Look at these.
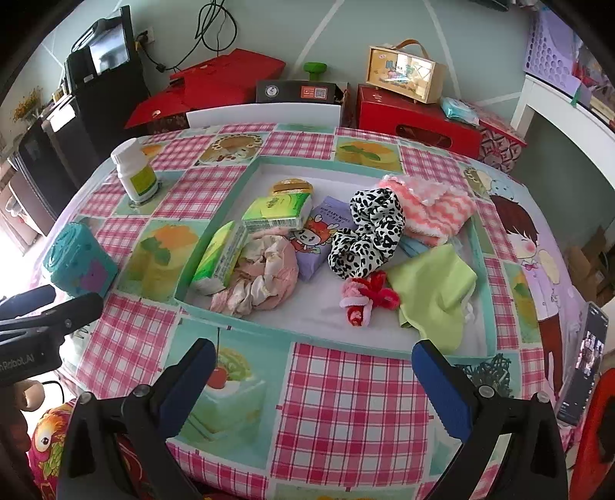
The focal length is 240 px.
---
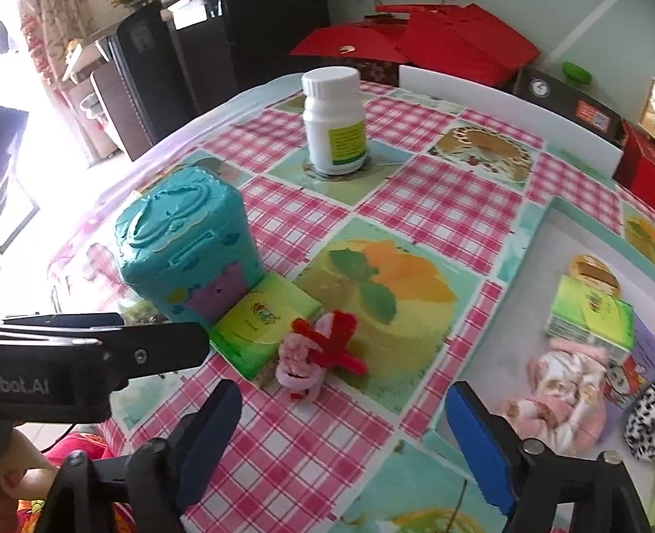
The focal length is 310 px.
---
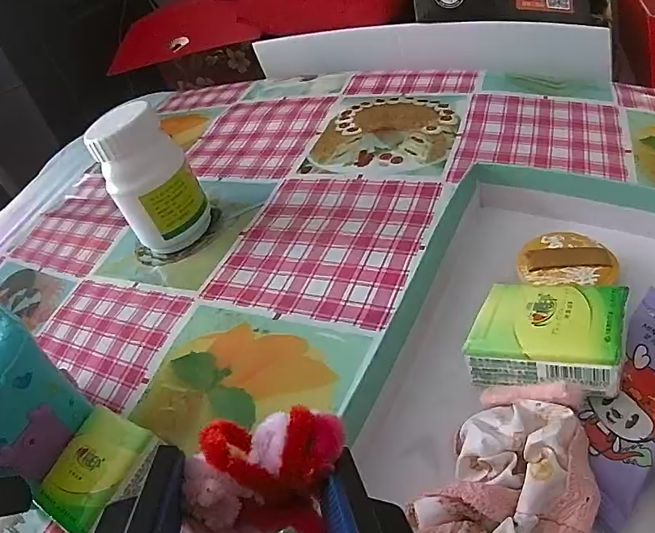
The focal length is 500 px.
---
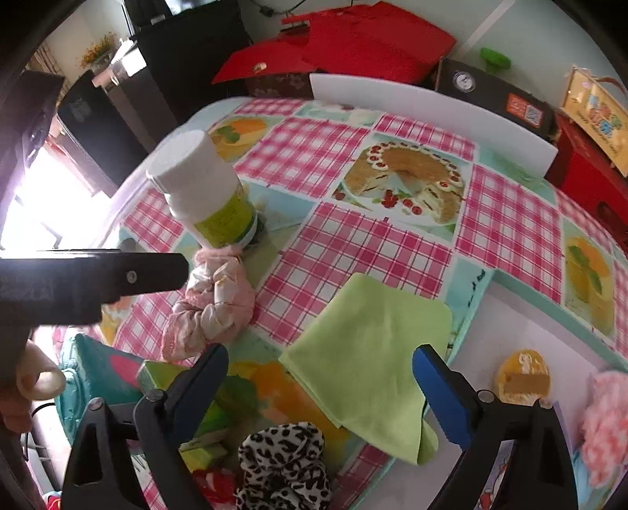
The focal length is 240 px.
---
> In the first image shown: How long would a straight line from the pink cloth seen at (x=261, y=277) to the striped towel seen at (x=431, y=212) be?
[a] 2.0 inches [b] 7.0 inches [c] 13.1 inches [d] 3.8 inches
[b]
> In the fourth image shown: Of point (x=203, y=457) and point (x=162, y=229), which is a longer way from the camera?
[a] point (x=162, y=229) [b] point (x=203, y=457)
[a]
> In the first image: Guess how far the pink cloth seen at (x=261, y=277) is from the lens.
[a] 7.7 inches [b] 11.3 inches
[a]
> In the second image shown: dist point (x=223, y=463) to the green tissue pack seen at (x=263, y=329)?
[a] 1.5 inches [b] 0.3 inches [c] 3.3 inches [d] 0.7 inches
[c]
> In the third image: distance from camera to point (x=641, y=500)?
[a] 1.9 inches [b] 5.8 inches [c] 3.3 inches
[b]
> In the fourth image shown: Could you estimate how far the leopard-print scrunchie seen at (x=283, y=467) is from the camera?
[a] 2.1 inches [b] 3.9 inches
[b]
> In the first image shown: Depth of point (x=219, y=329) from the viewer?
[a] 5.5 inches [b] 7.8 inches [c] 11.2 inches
[b]
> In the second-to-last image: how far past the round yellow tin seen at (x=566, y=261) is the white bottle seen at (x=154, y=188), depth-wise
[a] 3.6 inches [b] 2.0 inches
[a]
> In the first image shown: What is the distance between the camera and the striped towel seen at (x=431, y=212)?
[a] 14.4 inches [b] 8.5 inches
[b]
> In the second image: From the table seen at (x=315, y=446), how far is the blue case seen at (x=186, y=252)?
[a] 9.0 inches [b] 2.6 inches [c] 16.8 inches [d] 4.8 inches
[d]
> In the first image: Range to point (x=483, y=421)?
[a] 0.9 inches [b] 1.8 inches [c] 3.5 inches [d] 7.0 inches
[b]
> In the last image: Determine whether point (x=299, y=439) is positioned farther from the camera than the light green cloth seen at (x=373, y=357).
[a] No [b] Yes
[a]
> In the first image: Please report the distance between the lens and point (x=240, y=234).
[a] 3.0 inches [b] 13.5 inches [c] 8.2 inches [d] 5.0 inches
[c]
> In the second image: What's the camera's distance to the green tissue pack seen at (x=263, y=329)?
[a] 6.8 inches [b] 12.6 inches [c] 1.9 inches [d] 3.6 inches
[a]
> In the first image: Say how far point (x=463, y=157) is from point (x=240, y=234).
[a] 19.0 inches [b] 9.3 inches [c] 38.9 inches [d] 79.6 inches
[a]
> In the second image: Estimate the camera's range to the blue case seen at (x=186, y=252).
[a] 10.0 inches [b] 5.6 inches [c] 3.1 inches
[b]
